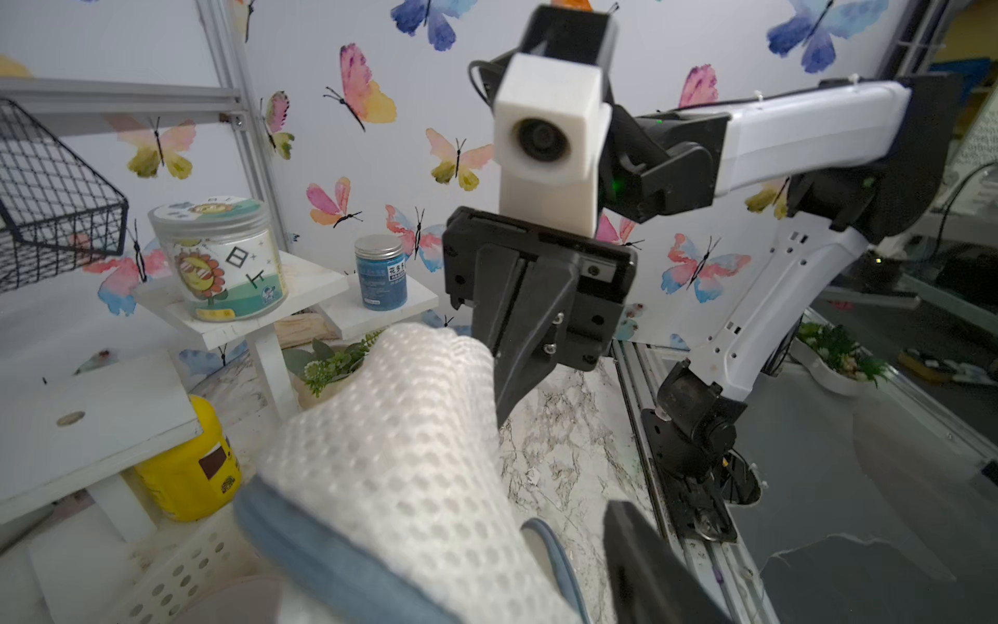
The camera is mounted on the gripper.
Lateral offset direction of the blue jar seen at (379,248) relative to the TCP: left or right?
That's left.

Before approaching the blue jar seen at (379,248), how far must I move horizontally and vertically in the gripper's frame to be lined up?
Shift 6.5 in left and 1.7 in down.

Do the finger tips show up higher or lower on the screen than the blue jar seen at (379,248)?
In the image, the finger tips appear lower than the blue jar seen at (379,248).

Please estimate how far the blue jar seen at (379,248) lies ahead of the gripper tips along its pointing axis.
15.4 in.

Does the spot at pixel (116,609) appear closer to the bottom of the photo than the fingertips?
Yes.

